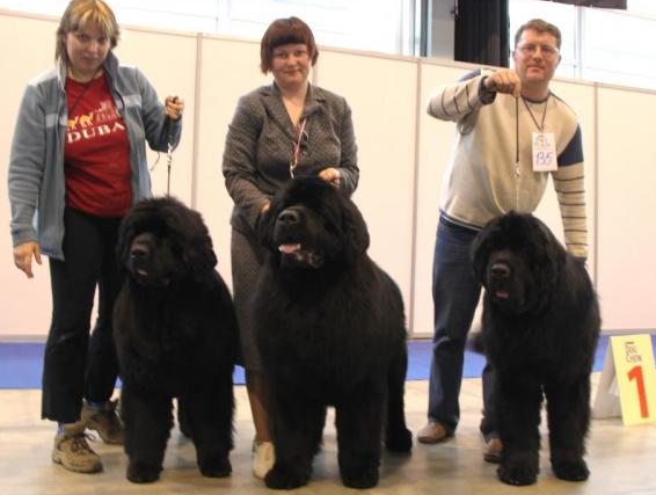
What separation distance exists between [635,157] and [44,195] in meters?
7.52

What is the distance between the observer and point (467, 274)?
11.1 ft

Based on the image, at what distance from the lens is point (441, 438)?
11.5ft

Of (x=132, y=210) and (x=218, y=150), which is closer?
(x=132, y=210)

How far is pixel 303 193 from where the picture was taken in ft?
8.15

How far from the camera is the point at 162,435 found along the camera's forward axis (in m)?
2.76

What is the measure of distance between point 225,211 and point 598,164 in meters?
4.55

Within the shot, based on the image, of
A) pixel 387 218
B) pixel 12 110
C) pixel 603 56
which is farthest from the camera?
pixel 603 56

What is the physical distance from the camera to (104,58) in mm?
2933

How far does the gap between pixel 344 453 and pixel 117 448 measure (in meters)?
1.25

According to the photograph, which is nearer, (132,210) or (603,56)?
(132,210)

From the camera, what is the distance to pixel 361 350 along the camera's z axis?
2534mm

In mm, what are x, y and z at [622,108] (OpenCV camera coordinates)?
(3552, -1675, 8367)

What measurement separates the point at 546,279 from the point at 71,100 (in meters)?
2.07

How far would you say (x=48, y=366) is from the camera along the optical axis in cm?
294

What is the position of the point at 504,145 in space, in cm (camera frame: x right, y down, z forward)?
(82, -47, 322)

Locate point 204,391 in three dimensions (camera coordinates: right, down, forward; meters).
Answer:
(-0.49, 0.57, 2.74)

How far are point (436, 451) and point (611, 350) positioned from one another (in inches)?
56.8

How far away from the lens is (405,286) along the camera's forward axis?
7337mm

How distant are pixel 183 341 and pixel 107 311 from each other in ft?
2.25

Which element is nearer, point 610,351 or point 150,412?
point 150,412

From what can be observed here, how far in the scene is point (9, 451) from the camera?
10.5 feet

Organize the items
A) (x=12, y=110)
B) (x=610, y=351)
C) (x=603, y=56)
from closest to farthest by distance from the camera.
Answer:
(x=610, y=351) → (x=12, y=110) → (x=603, y=56)
